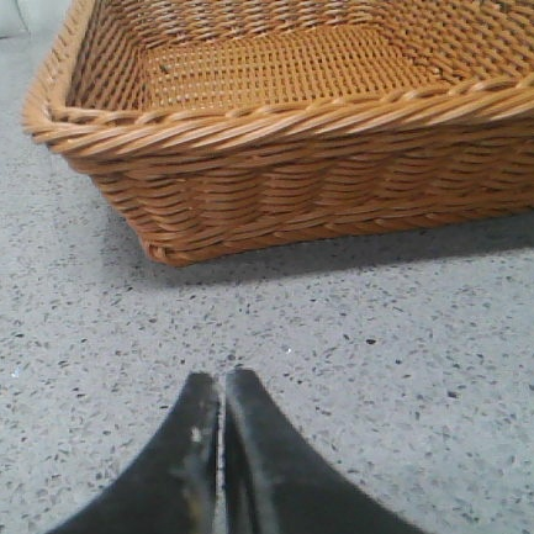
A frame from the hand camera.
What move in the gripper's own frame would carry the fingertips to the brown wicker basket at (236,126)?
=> Right: 0.3in, then up: 1.9in, then forward: 3.4in
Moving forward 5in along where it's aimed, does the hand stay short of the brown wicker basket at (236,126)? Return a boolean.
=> False
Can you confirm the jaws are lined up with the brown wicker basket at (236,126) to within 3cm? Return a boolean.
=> False
